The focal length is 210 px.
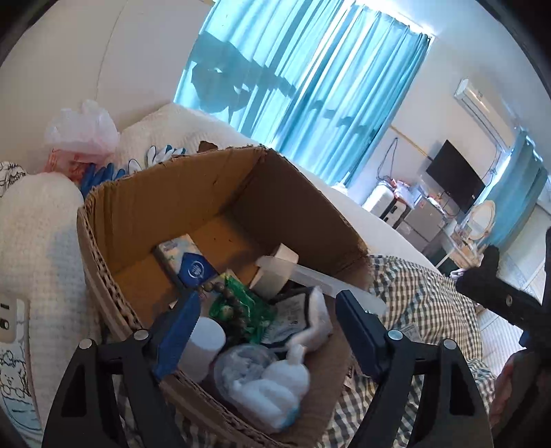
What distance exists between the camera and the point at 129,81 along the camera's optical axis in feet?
1.193

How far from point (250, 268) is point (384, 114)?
2.053 meters

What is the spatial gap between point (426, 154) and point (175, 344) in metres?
2.276

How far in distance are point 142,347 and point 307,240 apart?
27.9 cm

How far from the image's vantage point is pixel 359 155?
6.090 feet

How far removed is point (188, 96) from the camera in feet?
2.299

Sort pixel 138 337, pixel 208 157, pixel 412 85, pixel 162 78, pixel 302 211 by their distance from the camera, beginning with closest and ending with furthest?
pixel 138 337 < pixel 208 157 < pixel 302 211 < pixel 162 78 < pixel 412 85

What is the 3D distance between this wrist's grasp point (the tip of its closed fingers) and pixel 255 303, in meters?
0.113

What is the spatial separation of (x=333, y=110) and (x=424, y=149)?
3.187 feet

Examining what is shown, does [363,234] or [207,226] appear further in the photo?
[363,234]

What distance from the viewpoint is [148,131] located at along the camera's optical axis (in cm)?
42.9

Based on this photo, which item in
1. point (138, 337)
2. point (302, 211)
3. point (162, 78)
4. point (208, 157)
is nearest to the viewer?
point (138, 337)

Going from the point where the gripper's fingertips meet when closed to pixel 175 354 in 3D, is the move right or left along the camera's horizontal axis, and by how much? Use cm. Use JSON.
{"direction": "left", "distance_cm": 3.9}

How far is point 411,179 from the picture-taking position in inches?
66.26

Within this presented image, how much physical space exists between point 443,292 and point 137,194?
0.648 metres

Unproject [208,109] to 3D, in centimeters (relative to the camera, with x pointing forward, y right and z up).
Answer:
(83.9, -27.9, 58.5)

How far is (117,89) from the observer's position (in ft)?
1.143

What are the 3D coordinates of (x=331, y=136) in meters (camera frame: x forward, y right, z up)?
(1.872, 0.622, 0.968)

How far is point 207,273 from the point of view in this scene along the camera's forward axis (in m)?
0.258

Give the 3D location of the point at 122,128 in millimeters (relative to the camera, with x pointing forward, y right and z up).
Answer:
(451, -423, 310)

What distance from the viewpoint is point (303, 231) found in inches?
12.38

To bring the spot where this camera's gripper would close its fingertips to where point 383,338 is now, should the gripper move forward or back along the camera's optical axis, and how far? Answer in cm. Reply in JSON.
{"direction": "back", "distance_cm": 6.3}

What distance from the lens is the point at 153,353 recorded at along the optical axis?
0.199 feet

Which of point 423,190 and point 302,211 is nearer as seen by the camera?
point 302,211

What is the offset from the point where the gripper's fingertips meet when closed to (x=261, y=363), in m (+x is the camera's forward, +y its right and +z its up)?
(0.024, -0.005, -0.072)

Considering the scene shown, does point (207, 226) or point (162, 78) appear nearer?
point (207, 226)

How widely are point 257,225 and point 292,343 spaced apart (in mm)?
218
